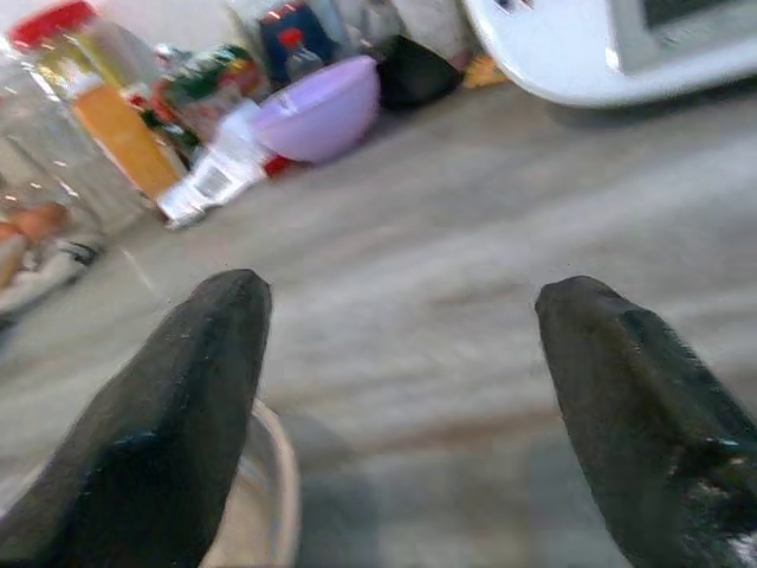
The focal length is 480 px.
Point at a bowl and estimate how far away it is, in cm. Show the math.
Pixel: (319, 117)
Edge pixels: (265, 145), (379, 88)
Apparent size = sqrt((379 - 265)^2 + (145 - 88)^2) = 127 px
Physical size: about 12.2 cm
Depth = focal length * physical size / apparent size = 480 * 12.2 / 127 = 46.1 cm
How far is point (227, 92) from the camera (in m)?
0.52
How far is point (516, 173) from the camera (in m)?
0.28
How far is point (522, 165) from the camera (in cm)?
29.0
